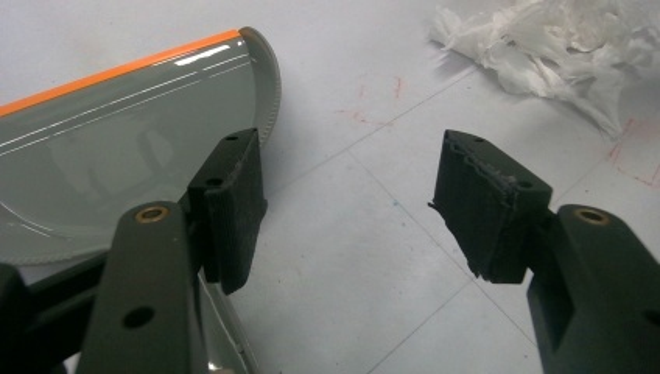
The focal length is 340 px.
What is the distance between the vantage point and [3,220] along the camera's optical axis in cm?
16.8

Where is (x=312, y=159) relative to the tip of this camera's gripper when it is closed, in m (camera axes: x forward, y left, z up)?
(0.083, 0.015, 0.011)

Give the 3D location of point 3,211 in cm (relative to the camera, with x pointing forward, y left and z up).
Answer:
(17.1, 16.6, -1.2)

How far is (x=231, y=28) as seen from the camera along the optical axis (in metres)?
0.251

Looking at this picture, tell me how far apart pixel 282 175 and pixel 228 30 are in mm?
138

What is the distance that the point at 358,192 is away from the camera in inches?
7.05

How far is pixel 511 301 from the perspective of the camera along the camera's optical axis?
0.493ft

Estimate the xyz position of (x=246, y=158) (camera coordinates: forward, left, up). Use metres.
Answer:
(0.094, 0.023, 0.008)

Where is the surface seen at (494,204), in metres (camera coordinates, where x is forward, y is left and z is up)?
(0.080, -0.039, -0.004)

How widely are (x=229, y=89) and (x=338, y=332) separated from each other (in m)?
0.159

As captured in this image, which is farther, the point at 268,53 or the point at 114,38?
the point at 114,38

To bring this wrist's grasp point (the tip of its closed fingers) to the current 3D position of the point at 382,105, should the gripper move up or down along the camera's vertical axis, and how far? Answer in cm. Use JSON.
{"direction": "up", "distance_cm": 4.7}

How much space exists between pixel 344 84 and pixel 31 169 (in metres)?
0.186

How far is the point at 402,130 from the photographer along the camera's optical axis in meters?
0.201

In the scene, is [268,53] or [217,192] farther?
[268,53]

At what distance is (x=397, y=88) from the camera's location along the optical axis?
0.717ft

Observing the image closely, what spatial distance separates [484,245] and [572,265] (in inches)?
0.92

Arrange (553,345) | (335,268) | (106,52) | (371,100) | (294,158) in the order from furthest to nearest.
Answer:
(106,52), (371,100), (294,158), (335,268), (553,345)

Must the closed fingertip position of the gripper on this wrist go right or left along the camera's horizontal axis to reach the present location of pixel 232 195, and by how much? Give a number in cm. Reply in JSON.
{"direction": "left", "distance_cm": 2.7}

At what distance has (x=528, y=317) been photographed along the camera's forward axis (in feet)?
0.482

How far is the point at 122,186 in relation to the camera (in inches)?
7.10

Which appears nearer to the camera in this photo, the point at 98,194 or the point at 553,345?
the point at 553,345

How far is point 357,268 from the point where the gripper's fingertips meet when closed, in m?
0.067

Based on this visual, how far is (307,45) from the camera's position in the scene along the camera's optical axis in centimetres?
24.1

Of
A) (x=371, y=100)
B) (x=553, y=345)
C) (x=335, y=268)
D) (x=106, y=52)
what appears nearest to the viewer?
(x=553, y=345)

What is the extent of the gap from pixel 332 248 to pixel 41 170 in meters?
0.166

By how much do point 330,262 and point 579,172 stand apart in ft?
0.478
